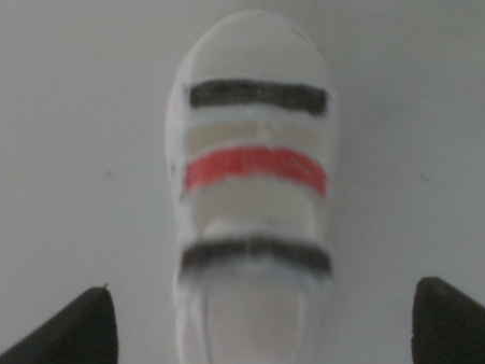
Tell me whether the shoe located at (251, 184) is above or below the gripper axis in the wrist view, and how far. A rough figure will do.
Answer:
up: 2 cm
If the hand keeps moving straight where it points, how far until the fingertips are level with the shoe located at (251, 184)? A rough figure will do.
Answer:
approximately 4 cm
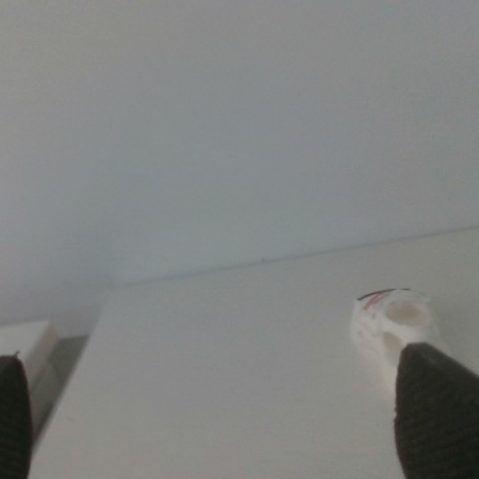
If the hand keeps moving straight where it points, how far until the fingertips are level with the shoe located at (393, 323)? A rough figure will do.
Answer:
approximately 29 cm
